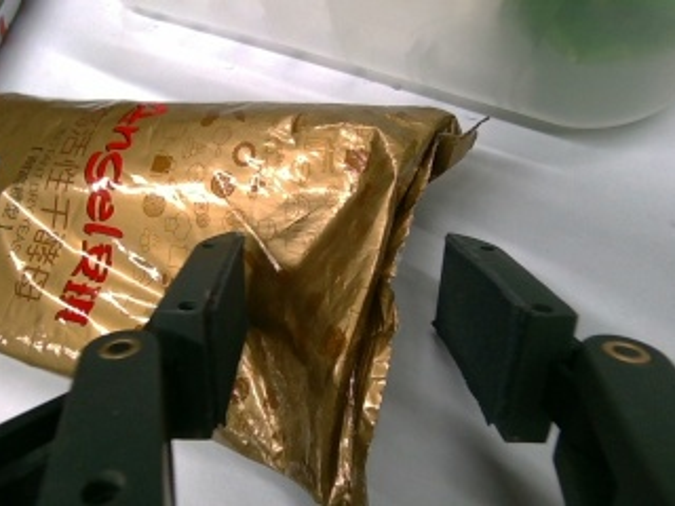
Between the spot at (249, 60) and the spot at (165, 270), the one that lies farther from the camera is the spot at (249, 60).
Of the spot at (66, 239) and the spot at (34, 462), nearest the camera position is the spot at (34, 462).
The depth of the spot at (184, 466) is 10.8 cm.
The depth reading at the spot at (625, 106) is 11.4 cm.
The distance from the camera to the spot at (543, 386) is 7.3 cm.
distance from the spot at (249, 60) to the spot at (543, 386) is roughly 14.1 cm
